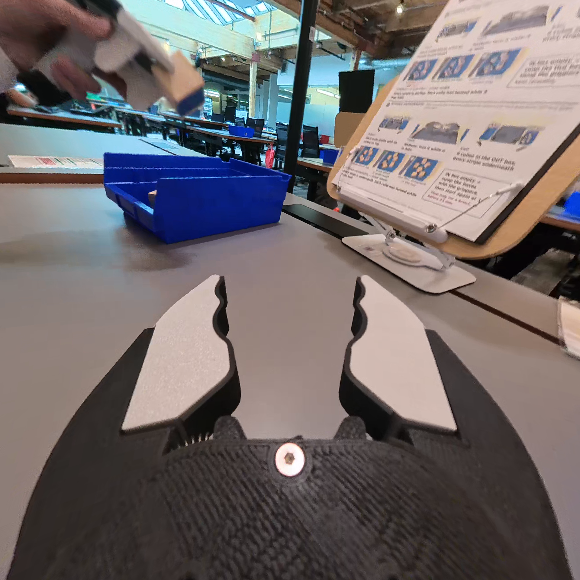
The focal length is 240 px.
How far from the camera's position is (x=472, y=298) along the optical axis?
0.388 metres

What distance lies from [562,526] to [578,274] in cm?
194.9

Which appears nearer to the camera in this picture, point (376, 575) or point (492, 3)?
point (376, 575)

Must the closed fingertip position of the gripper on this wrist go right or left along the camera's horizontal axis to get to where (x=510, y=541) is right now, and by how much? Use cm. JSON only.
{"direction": "right", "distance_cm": 3.8}

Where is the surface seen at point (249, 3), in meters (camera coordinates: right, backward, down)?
(-0.693, -4.215, -4.969)

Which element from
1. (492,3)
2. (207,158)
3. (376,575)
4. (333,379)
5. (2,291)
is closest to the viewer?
(376,575)

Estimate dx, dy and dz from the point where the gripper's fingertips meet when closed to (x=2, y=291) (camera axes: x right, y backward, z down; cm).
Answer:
(-29.9, -10.7, 0.9)

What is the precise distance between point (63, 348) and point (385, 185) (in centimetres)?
44.4

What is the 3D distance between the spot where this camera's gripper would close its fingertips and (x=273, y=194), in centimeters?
40.8

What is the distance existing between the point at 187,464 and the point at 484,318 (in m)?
0.416

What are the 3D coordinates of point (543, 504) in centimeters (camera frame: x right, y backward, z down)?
(4.9, -4.7, 4.1)

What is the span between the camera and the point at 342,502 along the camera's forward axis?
0.044 metres

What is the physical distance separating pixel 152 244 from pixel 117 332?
205 mm

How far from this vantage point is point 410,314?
0.316 ft

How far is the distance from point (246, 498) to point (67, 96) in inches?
16.60

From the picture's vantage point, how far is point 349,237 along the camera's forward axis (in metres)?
0.534

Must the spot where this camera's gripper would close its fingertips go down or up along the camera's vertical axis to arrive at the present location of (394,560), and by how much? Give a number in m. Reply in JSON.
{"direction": "down", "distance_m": 0.050}

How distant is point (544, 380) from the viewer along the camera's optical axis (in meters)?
0.256

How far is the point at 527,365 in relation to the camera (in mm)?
273

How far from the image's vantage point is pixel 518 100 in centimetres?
28.9

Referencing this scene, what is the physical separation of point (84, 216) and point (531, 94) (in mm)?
679

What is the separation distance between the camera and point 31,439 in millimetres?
149

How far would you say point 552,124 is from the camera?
26.1 cm

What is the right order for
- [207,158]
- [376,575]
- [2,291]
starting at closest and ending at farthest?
[376,575] → [2,291] → [207,158]

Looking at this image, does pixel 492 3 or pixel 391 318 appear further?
pixel 492 3

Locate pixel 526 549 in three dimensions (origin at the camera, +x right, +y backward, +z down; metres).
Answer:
(0.041, -0.042, 0.045)

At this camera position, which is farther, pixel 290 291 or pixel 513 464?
pixel 290 291
